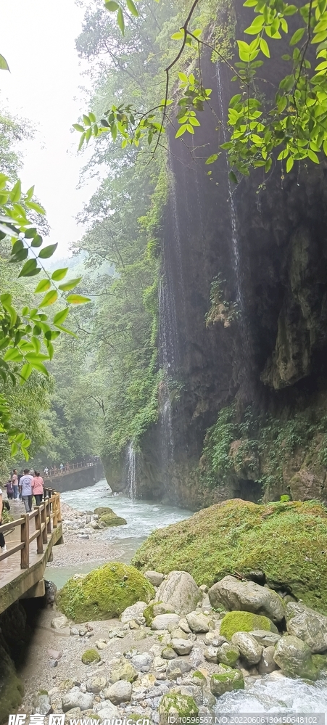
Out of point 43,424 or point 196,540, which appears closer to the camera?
point 196,540

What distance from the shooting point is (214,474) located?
1567 cm

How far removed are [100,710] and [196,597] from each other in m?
2.62

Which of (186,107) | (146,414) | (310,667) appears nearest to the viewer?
(186,107)

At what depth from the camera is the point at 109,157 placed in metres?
28.1

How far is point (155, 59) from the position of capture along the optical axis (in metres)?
24.2

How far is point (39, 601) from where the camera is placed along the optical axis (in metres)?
7.22

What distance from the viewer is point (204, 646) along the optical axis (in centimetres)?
522

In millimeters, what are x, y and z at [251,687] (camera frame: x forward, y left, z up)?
(4503, -938, -3470)

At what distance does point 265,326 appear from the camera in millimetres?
13753

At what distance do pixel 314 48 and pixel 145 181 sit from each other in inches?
690

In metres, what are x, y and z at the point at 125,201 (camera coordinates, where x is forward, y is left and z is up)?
(27.65, 2.52, 10.55)

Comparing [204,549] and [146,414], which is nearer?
[204,549]

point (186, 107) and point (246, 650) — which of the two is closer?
point (186, 107)

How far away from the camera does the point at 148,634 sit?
5.73 m

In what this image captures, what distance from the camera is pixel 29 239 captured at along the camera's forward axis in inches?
49.6

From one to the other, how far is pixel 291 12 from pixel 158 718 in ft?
17.6

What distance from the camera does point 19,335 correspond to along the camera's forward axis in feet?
4.49

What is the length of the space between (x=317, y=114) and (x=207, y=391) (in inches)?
633

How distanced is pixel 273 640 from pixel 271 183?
1058 cm

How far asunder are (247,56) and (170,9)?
25747 millimetres

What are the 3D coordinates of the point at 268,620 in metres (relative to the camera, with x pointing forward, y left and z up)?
(5.45, -1.36, -3.33)

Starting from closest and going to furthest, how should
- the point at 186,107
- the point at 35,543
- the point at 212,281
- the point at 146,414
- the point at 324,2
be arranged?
the point at 324,2
the point at 186,107
the point at 35,543
the point at 212,281
the point at 146,414
